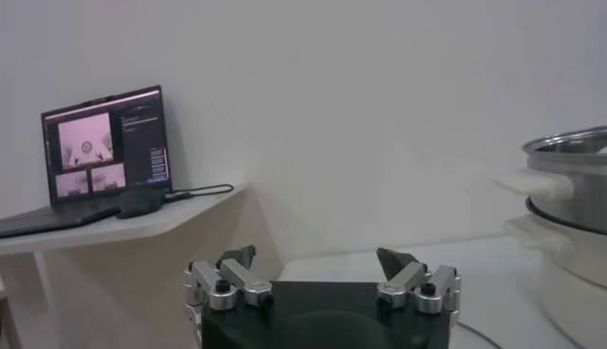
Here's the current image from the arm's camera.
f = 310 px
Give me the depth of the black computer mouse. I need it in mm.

511 millimeters from the camera.

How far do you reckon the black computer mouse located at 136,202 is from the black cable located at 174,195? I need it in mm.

Best guess: 98 millimeters.

